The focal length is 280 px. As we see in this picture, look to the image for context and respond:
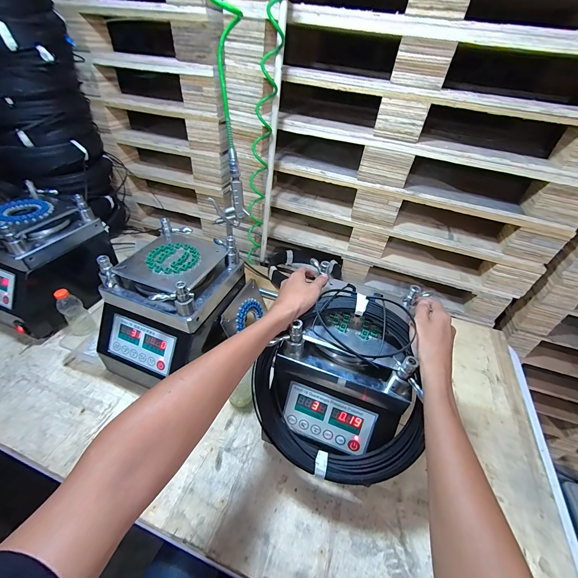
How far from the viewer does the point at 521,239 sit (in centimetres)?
78.2

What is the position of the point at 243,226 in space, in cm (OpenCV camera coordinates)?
(-17.9, -24.6, 108.8)

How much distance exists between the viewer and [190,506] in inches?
19.37

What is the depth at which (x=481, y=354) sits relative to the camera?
785 mm

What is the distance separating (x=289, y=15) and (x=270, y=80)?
0.467 ft

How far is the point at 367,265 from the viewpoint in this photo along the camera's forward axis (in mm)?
995

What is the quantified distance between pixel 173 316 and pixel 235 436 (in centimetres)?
28.7

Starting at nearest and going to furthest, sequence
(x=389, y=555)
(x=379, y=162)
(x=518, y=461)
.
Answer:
(x=389, y=555)
(x=518, y=461)
(x=379, y=162)

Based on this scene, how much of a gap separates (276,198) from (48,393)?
2.712ft

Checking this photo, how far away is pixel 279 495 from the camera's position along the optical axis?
0.51 m

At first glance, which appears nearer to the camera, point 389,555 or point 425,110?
point 389,555

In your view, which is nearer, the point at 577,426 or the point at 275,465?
the point at 275,465

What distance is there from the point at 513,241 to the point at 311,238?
24.07 inches

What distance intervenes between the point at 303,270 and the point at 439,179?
2.454 feet

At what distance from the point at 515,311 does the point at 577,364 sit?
317 millimetres

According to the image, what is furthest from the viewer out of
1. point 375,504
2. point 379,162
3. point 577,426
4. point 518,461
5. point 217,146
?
point 577,426

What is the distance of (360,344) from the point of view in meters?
0.45

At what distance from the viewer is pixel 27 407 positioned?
592 mm

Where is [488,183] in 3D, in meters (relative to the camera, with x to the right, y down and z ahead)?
(0.626, -0.332, 0.866)

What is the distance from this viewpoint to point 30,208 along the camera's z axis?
691 millimetres

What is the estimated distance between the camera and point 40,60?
29.84 inches

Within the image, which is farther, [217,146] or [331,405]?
[217,146]

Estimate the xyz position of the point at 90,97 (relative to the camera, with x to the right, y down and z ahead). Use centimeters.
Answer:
(-70.1, -67.6, 97.8)
